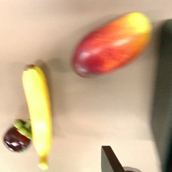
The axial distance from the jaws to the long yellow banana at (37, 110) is seventeen centimetres.
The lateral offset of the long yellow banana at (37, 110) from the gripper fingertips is three centimetres left.
